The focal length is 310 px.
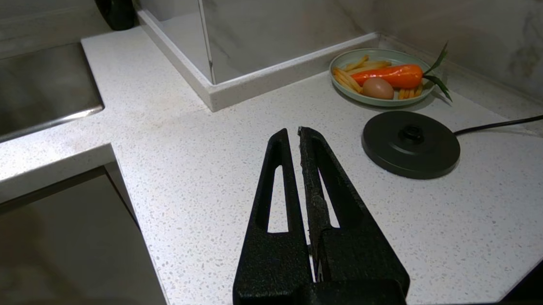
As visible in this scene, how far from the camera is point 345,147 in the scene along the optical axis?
0.478 metres

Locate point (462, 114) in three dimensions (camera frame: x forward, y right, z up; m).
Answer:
(0.531, 0.329, 0.065)

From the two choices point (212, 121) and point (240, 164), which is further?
point (212, 121)

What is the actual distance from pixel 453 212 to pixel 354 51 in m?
0.391

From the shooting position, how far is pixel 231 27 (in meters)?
0.494

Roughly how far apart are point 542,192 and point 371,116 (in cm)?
25.2

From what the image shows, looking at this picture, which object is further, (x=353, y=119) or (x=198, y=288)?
(x=353, y=119)

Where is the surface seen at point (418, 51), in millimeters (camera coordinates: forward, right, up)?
(618, 295, 203)

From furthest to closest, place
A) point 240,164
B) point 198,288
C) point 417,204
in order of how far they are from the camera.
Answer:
1. point 240,164
2. point 417,204
3. point 198,288

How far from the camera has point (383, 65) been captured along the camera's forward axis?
0.613 meters

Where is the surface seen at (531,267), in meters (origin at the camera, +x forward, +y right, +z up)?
(0.333, 0.279, -0.123)

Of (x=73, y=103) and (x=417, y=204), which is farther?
(x=73, y=103)

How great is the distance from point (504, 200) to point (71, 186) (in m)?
0.644

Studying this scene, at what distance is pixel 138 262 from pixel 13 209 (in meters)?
0.294

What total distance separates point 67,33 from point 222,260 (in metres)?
0.812

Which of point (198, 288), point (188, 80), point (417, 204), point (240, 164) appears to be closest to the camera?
point (198, 288)

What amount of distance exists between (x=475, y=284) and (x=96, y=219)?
605mm

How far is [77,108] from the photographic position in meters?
0.578

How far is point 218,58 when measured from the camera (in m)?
0.515

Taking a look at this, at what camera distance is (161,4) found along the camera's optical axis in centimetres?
62.7

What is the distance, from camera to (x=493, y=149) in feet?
1.518

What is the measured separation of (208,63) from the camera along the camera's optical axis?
514mm

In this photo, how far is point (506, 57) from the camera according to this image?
0.511m
